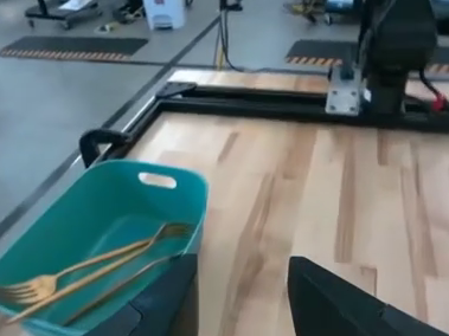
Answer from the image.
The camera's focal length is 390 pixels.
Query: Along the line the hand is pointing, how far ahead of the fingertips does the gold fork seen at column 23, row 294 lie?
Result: 184 mm.
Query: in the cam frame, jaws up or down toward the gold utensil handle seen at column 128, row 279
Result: Down.
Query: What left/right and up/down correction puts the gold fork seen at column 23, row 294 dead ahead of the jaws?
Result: Left 170 mm, then down 128 mm.
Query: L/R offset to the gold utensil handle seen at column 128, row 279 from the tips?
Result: Left 93 mm.
